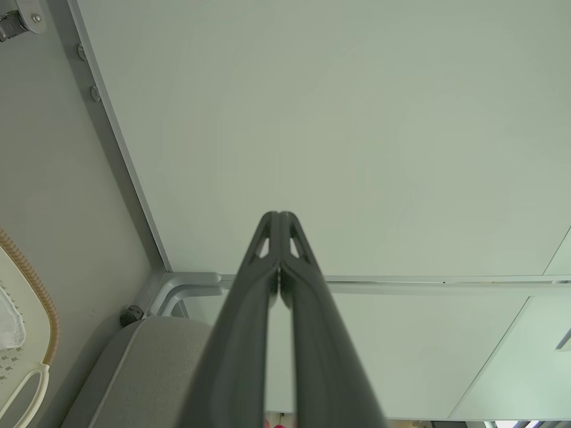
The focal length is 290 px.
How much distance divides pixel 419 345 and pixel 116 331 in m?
0.995

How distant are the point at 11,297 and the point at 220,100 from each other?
489 mm

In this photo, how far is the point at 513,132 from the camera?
1.965 ft

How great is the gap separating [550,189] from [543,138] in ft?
0.472

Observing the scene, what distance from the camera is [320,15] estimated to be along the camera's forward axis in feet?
1.660

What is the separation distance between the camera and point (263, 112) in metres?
0.614

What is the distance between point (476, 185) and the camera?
68.1cm

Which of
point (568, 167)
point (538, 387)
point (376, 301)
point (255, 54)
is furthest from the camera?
point (538, 387)

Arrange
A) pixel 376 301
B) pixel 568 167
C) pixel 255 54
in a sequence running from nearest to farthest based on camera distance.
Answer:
pixel 255 54, pixel 568 167, pixel 376 301

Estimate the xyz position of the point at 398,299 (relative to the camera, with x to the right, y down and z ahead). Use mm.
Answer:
(356, 270, 939)

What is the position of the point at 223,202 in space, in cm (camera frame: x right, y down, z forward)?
(-16.0, -3.1, 75.1)

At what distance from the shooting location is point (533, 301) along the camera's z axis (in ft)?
2.940

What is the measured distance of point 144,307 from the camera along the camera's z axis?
892mm

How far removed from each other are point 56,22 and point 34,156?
0.291 meters

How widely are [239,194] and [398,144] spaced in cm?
38.8

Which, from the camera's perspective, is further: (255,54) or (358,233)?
(358,233)

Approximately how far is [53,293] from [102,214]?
21.9cm

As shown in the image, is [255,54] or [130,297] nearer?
[255,54]

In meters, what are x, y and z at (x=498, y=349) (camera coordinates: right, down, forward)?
(0.752, 0.477, 1.044)

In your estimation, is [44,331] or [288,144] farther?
[288,144]

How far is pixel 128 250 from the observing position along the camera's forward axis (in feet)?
2.660

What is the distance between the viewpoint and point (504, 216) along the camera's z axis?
726 millimetres

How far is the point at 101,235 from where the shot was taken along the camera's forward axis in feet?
2.283
